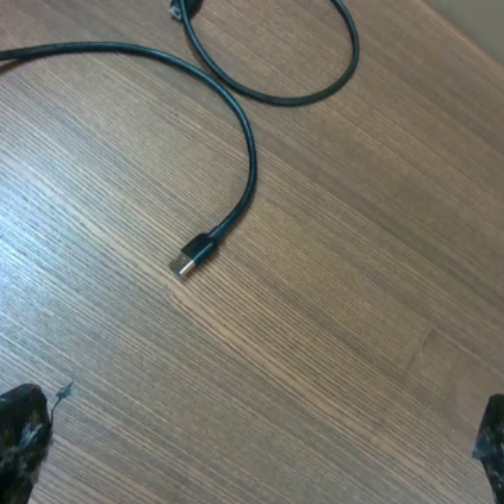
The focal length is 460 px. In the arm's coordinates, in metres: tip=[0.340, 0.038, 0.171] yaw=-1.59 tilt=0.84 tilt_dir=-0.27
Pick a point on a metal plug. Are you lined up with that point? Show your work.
Metal plug: at (189, 259)
Spot straight below the gripper: (180, 417)
Gap right in the picture ≈ -0.003 m
Gap up in the picture ≈ 0.094 m
Picture right, in the arm's axes = (cos(yaw), sin(yaw)) = (cos(-1.59), sin(-1.59)) = (-0.019, -1.000)
Picture up, in the arm's axes = (-sin(yaw), cos(yaw)) = (1.000, -0.019)
Move = gap right · picture right + gap up · picture up = -0.003 · (-0.019, -1.000) + 0.094 · (1.000, -0.019) = (0.094, 0.001) m
Target = tip + move = (0.340, 0.038) + (0.094, 0.001) = (0.434, 0.039) m
Length of the move = √(0.094² + 0.001²) = 0.094 m
Lined up (within 0.02 m)? 0.094 ≥ 0.02, so no
